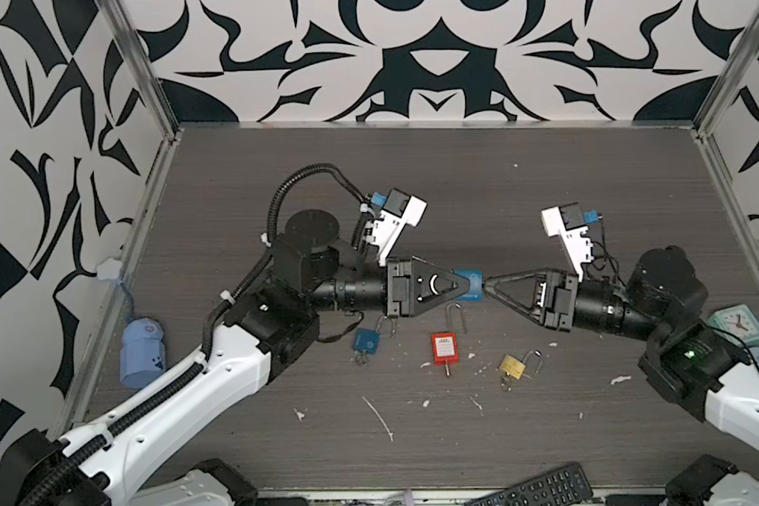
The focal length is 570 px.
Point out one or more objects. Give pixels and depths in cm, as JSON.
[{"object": "brass padlock", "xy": [515, 367], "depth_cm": 89.9}, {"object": "teal alarm clock", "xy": [740, 321], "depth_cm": 93.0}, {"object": "red safety padlock", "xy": [445, 347], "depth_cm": 89.8}]
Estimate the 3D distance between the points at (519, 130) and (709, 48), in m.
0.413
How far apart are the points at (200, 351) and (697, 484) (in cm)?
58.4
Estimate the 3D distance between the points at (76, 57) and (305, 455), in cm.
74.4
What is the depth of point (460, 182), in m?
1.271
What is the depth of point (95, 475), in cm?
41.6
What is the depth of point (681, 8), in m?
1.077
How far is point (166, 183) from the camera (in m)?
1.189
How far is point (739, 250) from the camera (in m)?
1.072
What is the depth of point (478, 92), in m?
1.227
